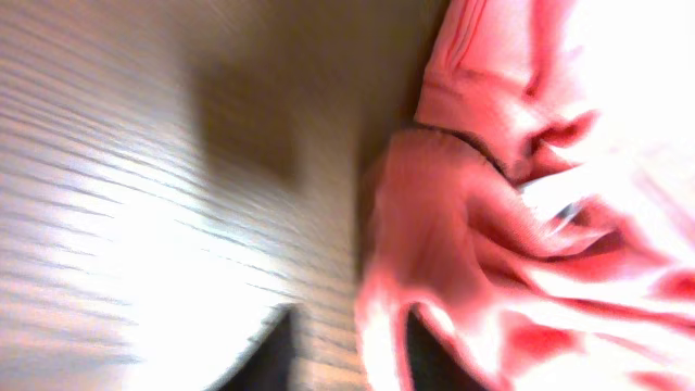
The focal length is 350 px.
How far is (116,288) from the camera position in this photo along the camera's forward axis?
12.0 centimetres

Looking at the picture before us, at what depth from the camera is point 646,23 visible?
0.135m

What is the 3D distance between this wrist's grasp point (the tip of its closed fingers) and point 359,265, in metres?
0.050

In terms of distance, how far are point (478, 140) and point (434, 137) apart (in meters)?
0.016

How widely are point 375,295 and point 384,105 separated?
0.245 feet

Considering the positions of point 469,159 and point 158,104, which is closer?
point 158,104

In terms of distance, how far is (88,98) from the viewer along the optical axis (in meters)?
0.100

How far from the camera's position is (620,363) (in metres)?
0.182

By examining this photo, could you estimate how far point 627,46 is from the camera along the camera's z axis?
13.2 centimetres

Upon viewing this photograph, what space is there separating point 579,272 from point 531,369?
0.174 feet

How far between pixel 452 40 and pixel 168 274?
0.127m

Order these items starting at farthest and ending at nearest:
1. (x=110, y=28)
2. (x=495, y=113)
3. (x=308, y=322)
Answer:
(x=308, y=322) → (x=495, y=113) → (x=110, y=28)

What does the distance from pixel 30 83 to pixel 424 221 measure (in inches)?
4.93

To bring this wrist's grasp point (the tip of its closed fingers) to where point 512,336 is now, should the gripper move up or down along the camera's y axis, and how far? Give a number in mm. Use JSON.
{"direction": "down", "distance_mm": 30}

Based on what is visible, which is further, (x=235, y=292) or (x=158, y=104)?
(x=235, y=292)

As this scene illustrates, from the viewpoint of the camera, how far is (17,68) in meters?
0.094

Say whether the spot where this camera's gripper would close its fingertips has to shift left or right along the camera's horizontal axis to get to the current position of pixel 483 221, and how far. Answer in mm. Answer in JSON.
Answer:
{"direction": "right", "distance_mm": 53}

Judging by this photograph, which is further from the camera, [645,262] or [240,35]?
[645,262]

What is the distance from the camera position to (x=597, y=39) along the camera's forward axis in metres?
0.127

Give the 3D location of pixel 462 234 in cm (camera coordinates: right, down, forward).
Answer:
(4.2, 1.4, 13.2)

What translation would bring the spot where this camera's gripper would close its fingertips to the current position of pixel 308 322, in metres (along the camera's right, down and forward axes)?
(-0.016, 0.019, 0.051)

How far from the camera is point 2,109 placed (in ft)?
0.314

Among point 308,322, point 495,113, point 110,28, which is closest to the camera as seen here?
point 110,28

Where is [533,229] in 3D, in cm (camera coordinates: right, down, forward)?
(7.4, 1.4, 14.1)

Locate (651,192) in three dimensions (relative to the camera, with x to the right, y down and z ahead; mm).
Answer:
(134, -1, 155)

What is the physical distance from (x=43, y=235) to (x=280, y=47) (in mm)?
94

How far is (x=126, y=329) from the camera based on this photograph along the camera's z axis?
0.125 metres
